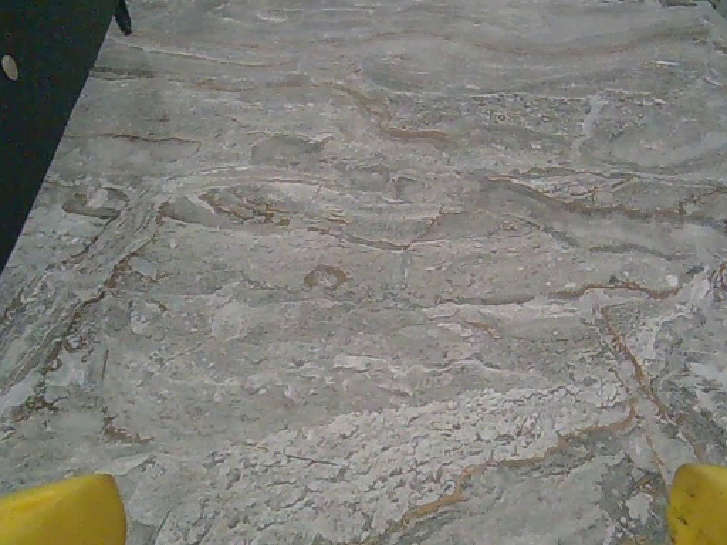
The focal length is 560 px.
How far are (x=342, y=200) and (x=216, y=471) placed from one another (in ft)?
0.38

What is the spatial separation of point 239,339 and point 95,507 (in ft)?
0.32

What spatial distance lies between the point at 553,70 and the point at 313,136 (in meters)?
0.13

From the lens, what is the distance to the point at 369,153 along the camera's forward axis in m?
0.24

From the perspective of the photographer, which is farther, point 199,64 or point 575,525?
point 199,64

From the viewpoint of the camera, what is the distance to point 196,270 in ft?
0.67

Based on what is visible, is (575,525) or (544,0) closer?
(575,525)

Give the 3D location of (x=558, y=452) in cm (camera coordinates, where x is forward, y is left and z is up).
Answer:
(15.4, -5.6, -5.1)

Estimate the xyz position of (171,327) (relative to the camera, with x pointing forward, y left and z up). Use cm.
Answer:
(18.7, 6.4, -1.8)

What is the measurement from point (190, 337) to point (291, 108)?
0.436 feet

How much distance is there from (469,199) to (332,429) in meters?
0.11

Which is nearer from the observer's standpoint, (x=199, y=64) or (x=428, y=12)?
(x=199, y=64)

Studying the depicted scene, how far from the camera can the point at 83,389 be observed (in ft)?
0.57

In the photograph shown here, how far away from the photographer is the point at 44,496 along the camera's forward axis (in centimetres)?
8.3

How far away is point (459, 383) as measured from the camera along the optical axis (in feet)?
0.56

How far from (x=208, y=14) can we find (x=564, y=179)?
0.23m

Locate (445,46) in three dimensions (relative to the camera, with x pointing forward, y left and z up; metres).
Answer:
(0.305, -0.045, 0.124)

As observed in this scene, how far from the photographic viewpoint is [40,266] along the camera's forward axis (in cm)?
20.8

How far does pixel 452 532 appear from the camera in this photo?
14.1 cm

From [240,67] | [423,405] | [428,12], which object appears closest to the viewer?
[423,405]

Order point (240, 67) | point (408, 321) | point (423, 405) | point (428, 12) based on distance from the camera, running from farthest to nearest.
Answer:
point (428, 12) → point (240, 67) → point (408, 321) → point (423, 405)

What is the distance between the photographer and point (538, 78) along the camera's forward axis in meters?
0.28

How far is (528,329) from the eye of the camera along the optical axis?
0.595ft
